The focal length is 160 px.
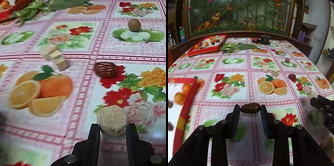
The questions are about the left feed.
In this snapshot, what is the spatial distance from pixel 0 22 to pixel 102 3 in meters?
0.281

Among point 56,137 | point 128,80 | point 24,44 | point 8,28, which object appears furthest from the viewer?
point 8,28

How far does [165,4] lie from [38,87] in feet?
1.024

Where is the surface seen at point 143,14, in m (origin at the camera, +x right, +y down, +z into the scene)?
(0.111, -0.135, 0.278)

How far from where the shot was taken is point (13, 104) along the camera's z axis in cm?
17.7

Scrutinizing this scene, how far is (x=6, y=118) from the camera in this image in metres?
0.165

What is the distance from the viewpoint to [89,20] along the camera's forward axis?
0.943ft

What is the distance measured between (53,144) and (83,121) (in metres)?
0.035

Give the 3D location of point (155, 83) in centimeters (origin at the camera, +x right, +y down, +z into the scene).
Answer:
(7.6, 0.0, 15.9)

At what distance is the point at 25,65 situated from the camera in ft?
0.731

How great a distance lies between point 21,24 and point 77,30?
0.157m

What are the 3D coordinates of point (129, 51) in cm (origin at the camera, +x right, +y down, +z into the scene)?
(6.1, -4.2, 20.3)

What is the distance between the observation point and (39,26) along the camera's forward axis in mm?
307

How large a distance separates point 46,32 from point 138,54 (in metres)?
0.168

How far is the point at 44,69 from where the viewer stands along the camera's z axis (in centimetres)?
20.9

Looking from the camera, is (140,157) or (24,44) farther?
(24,44)

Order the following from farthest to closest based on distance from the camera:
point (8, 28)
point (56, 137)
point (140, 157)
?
point (8, 28) → point (56, 137) → point (140, 157)

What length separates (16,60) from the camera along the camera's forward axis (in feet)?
0.778

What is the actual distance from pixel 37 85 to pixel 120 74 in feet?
0.323

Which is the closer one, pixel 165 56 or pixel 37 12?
pixel 165 56

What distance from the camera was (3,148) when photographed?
5.50 inches

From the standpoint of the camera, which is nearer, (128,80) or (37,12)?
(128,80)

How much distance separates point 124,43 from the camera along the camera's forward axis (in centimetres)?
21.8
